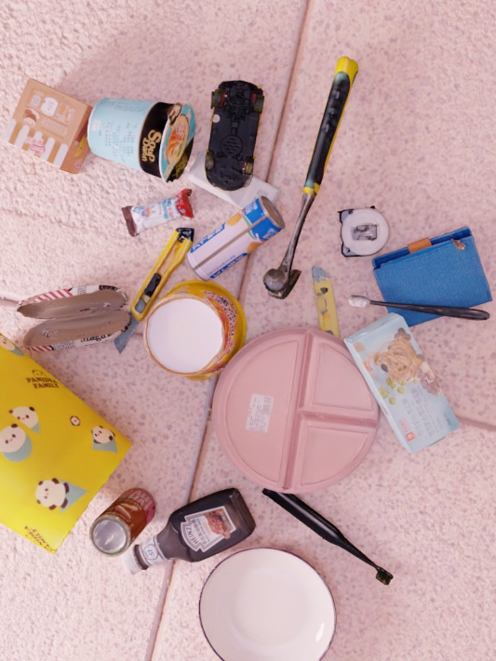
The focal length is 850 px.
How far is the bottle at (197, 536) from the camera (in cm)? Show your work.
Edge pixels: (126, 566), (248, 506)
Physical size ≈ 19.2 cm
Size in the image = sqrt((248 - 126)^2 + (566 - 506)^2) = 136 px
Distance from the camera = focal length * physical size / size in the image = 850 * 19.2 / 136 = 120.0 cm
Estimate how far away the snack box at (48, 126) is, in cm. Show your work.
Edge pixels: (12, 114), (89, 150)
Physical size ≈ 11.7 cm
Size in the image = sqrt((89 - 12)^2 + (150 - 114)^2) = 85 px
Distance from the camera = focal length * physical size / size in the image = 850 * 11.7 / 85 = 117.0 cm
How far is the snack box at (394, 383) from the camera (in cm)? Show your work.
Edge pixels: (370, 323), (436, 442)
Physical size ≈ 17.7 cm
Size in the image = sqrt((436 - 370)^2 + (442 - 323)^2) = 136 px
Distance from the camera = focal length * physical size / size in the image = 850 * 17.7 / 136 = 110.6 cm
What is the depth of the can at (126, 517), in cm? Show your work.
Edge pixels: (96, 549), (151, 494)
Physical size ≈ 10.6 cm
Size in the image = sqrt((151 - 96)^2 + (549 - 494)^2) = 78 px
Distance from the camera = focal length * physical size / size in the image = 850 * 10.6 / 78 = 115.5 cm
